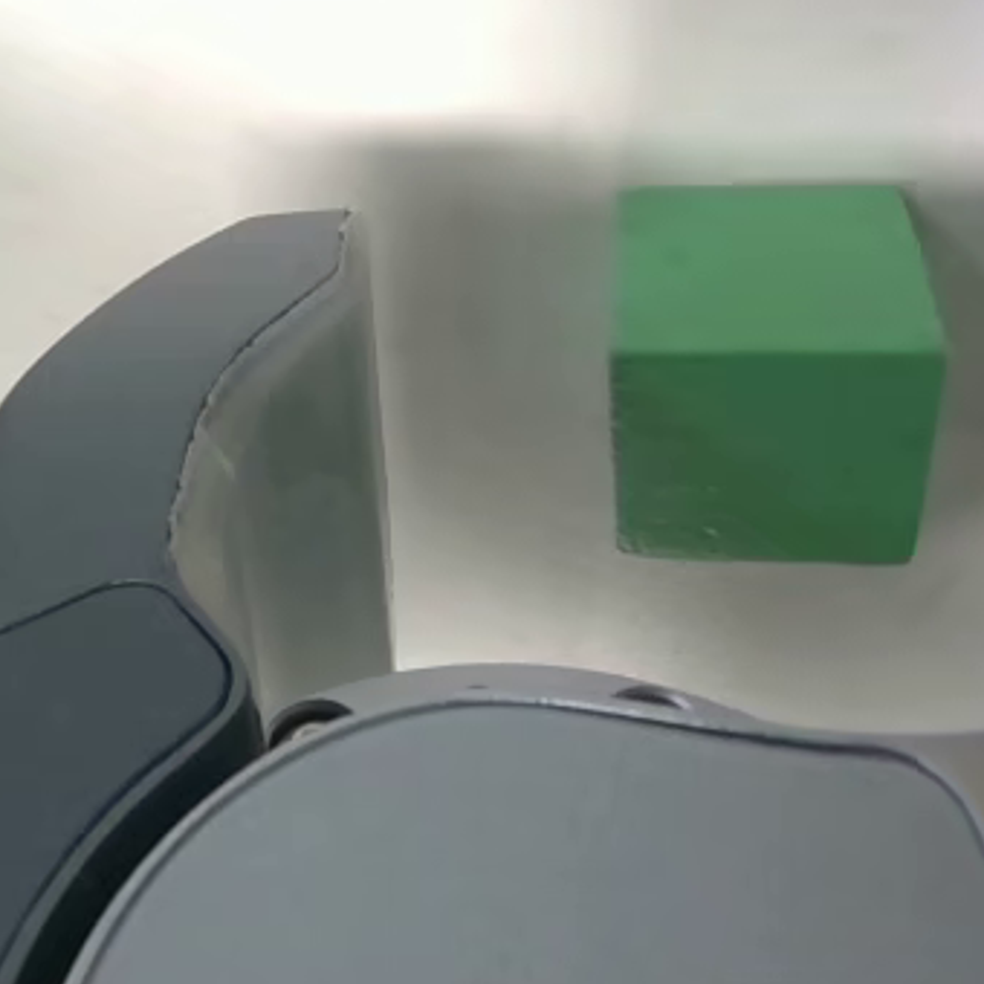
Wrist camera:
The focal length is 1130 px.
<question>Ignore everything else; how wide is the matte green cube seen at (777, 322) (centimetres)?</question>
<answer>4 centimetres</answer>
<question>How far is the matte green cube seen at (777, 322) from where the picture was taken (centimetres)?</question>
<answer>13 centimetres</answer>
